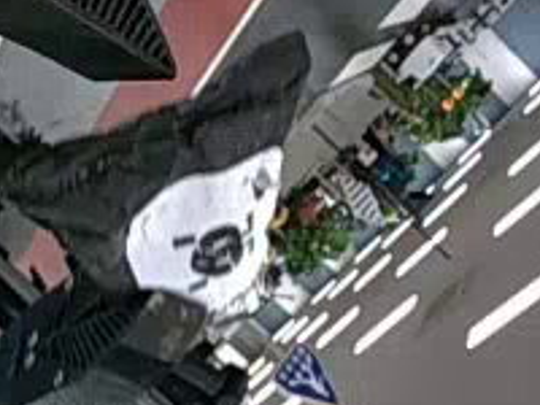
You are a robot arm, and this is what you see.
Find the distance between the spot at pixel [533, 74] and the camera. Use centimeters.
Looks like 804.0 cm.
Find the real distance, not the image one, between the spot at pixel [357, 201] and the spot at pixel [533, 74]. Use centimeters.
Straight line: 314.9 cm.
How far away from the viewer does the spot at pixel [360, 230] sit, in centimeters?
857.2 cm.
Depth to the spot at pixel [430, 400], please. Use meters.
That's 4.304 m.
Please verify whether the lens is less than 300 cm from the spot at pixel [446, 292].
no
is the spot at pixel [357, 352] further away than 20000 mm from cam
no
